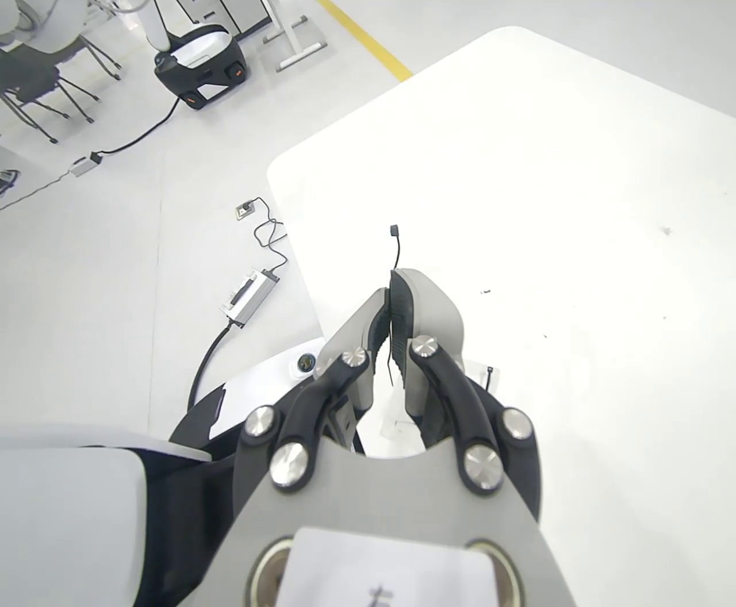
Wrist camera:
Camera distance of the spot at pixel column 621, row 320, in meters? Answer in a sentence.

Looking through the camera, the spot at pixel column 621, row 320 is about 0.265 meters away.

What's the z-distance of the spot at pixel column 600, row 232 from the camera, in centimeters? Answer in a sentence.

In camera coordinates, the spot at pixel column 600, row 232 has a depth of 30.7 centimeters.

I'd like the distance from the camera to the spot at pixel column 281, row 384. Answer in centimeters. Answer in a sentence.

The spot at pixel column 281, row 384 appears at a camera distance of 65.6 centimeters.

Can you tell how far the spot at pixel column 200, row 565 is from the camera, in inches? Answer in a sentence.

The range from the camera to the spot at pixel column 200, row 565 is 17.4 inches.

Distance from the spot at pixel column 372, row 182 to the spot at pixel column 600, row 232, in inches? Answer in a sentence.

The Euclidean distance from the spot at pixel column 600, row 232 to the spot at pixel column 372, row 182 measures 13.1 inches.

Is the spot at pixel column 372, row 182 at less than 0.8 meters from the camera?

Yes.

